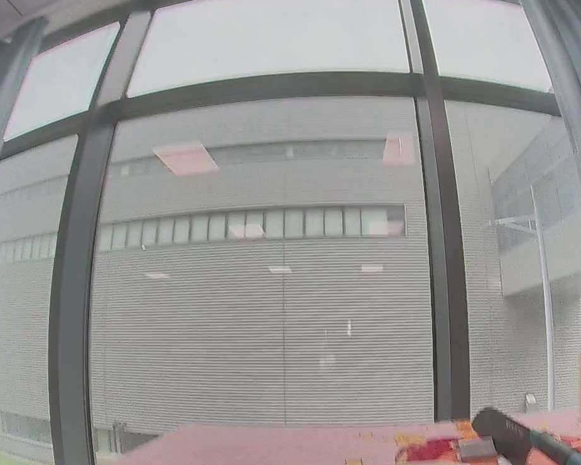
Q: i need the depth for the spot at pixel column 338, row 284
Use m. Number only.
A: 1.09
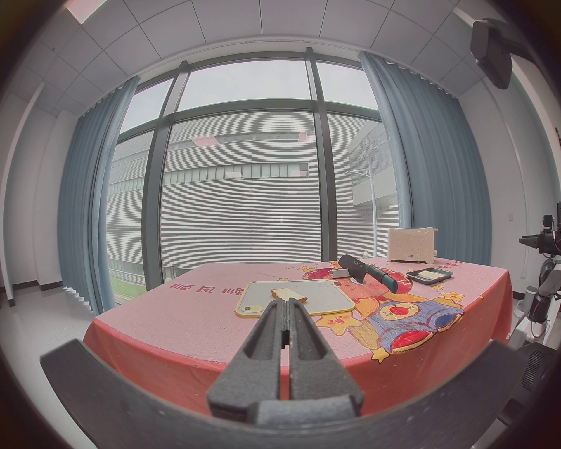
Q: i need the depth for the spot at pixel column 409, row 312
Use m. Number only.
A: 0.23
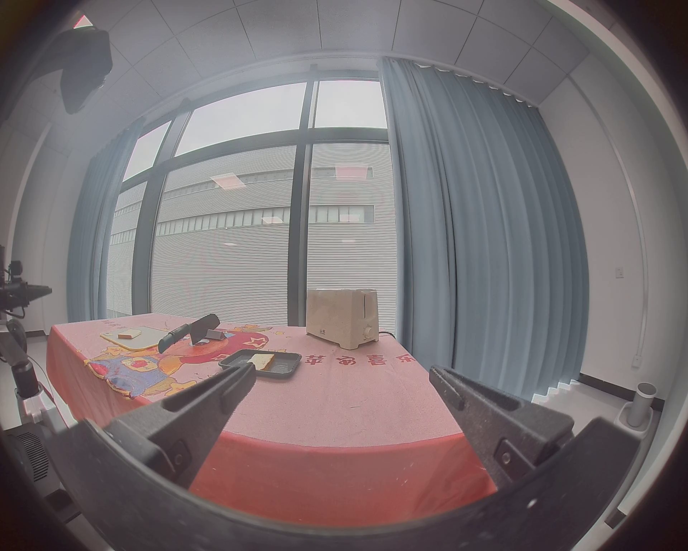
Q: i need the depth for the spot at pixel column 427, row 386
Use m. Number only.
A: 0.29
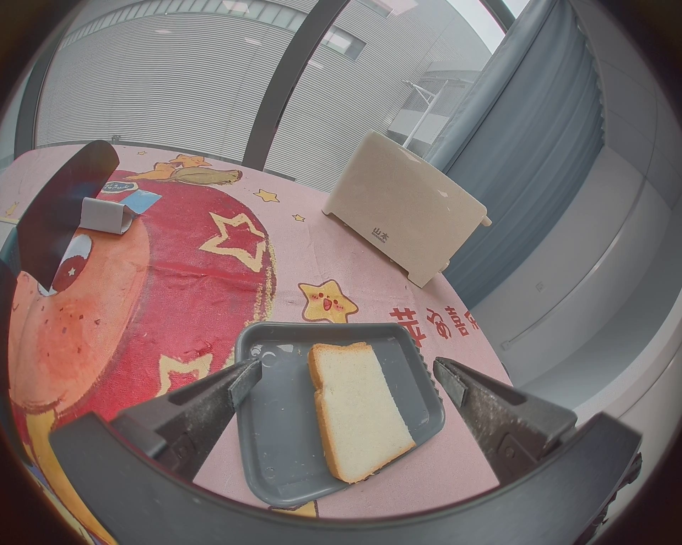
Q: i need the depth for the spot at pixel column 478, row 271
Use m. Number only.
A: 1.30
